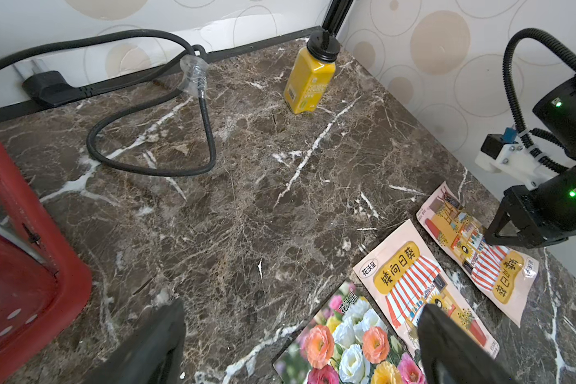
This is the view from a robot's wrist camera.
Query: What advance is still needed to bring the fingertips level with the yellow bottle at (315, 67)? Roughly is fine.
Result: ~305 millimeters
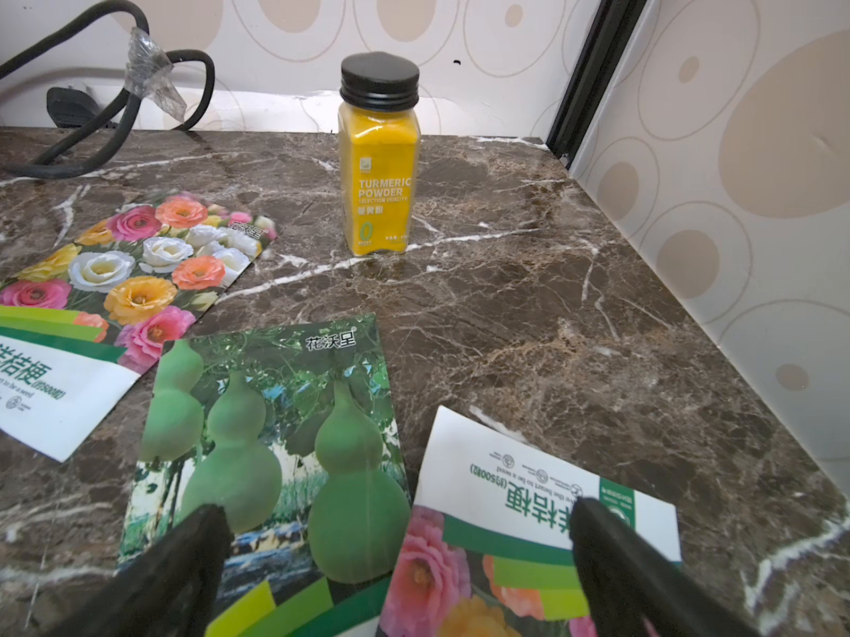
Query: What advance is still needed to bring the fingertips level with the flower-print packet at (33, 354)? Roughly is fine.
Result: ~91 millimeters
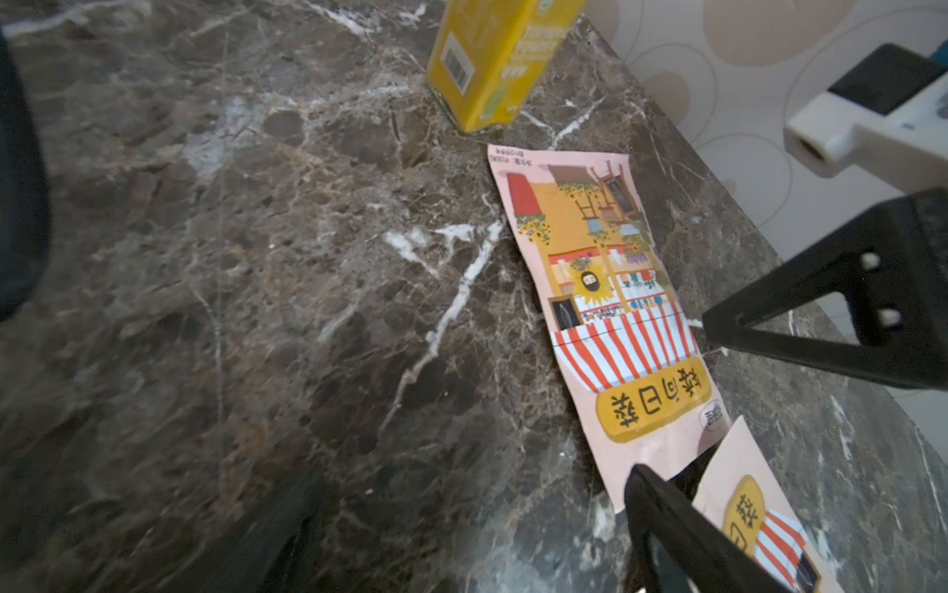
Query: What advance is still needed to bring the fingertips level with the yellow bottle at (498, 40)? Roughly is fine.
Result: ~111 millimeters
